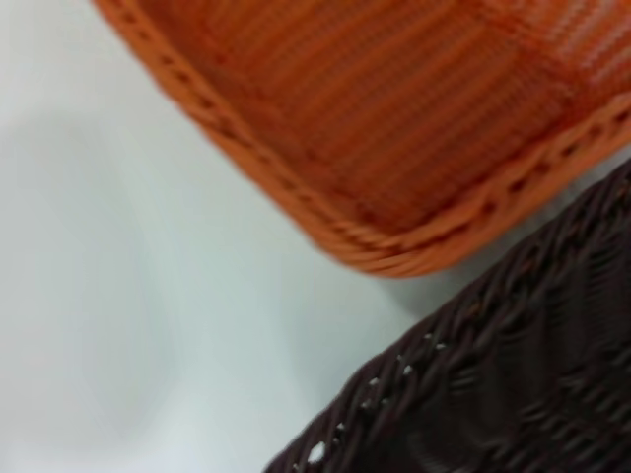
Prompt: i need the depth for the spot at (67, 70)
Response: Looks like 26.3cm.

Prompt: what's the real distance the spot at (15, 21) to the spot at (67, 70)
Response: Best guess: 3.7cm.

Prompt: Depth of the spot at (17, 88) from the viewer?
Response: 26.7cm.

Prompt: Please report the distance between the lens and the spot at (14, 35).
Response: Maybe 27.0cm.

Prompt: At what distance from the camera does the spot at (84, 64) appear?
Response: I'd estimate 26.2cm.

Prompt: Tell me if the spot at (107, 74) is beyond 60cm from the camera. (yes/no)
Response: No

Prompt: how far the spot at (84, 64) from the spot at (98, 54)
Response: Around 0.8cm.

